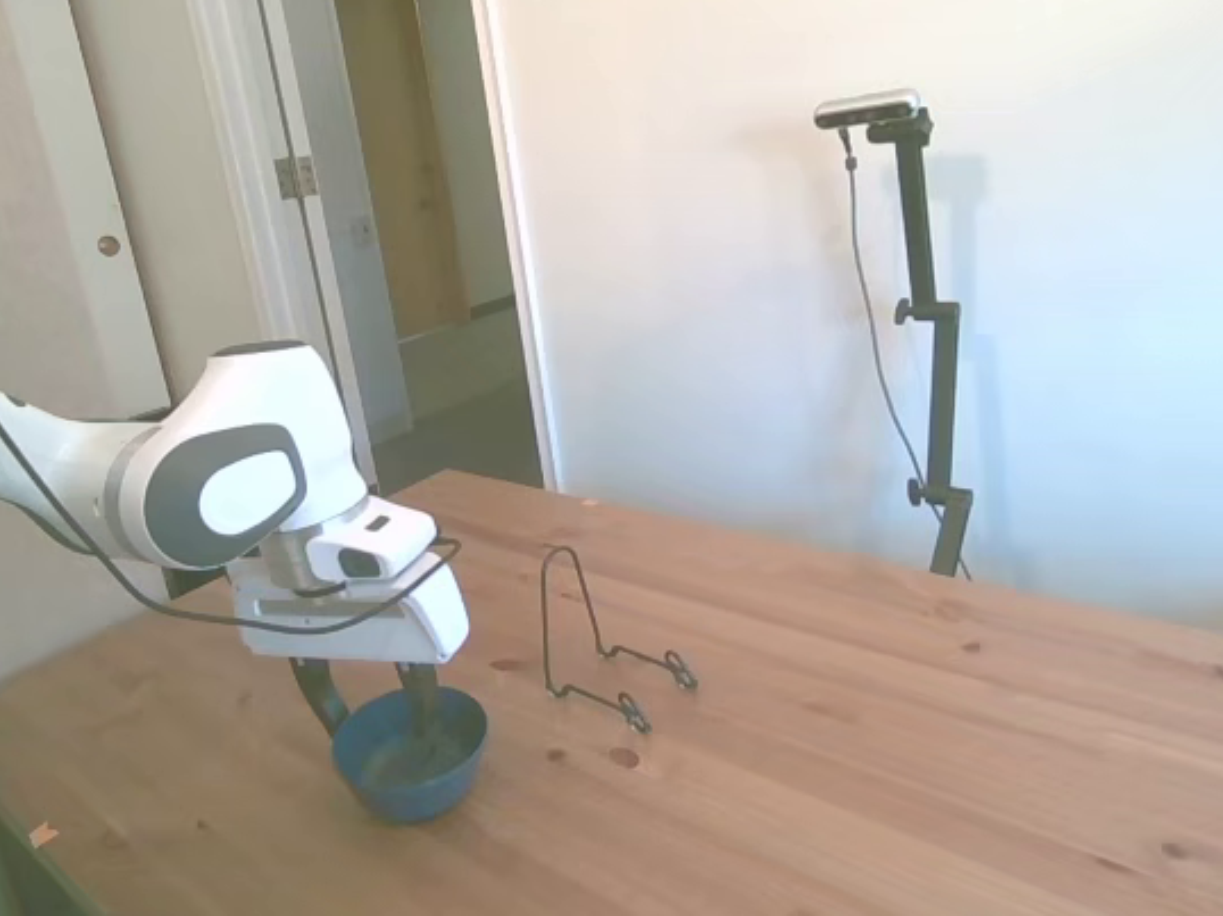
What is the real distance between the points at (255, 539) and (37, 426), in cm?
16.4
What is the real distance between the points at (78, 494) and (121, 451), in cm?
4.3
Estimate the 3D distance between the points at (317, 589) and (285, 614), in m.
0.058
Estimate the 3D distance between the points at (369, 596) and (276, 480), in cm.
13.0
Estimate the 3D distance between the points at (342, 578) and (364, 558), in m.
0.029
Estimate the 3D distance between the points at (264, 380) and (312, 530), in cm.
11.4
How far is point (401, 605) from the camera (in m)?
0.655
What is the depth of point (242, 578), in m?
0.710
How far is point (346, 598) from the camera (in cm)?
67.7
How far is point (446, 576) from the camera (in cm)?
66.9
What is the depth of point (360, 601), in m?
0.672
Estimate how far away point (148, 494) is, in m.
0.543
